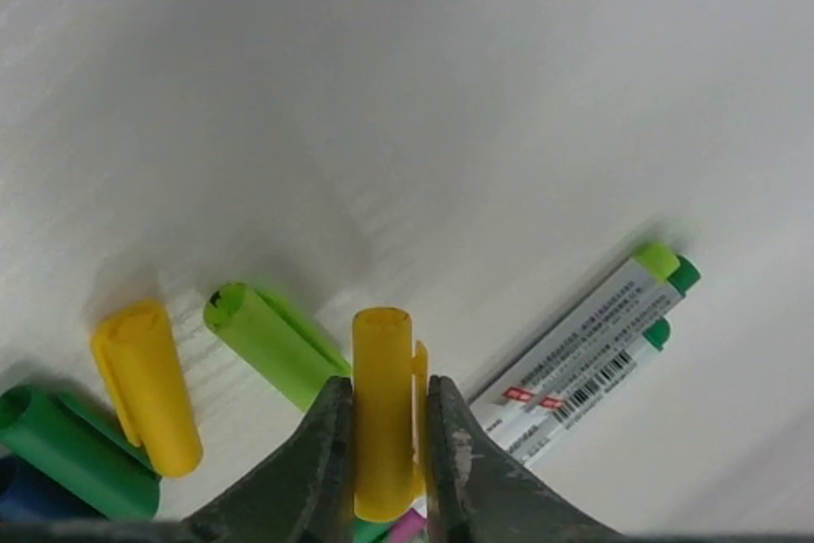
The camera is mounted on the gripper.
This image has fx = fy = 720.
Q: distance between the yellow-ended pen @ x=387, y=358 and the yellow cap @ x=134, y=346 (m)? It's about 0.045m.
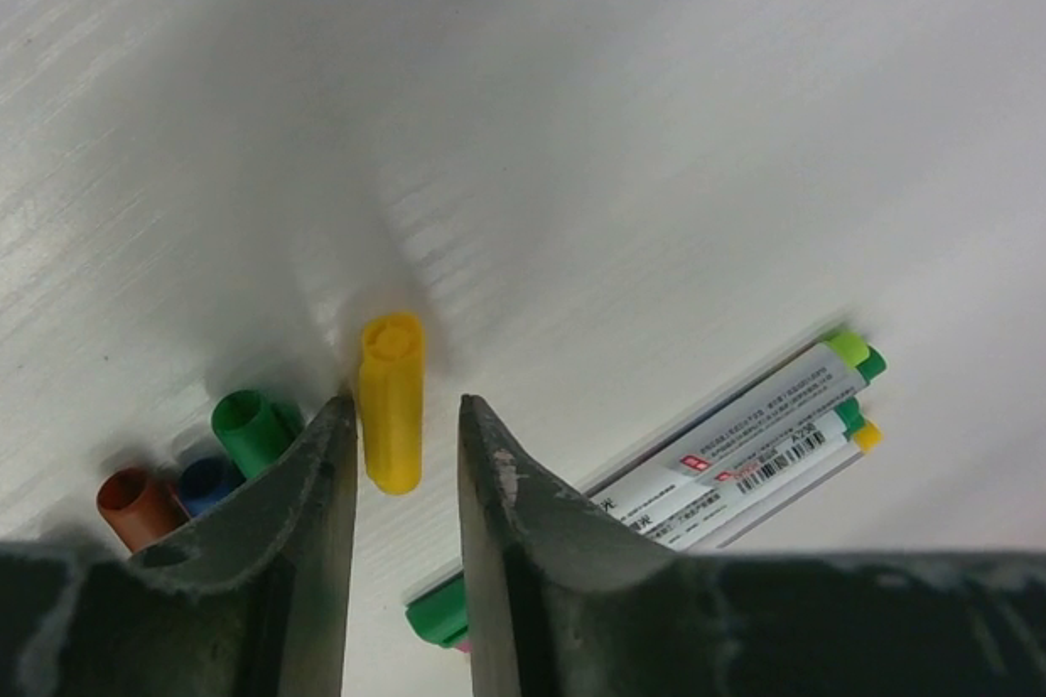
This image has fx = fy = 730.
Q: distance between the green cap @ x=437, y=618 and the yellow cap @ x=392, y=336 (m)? It's about 0.100m.
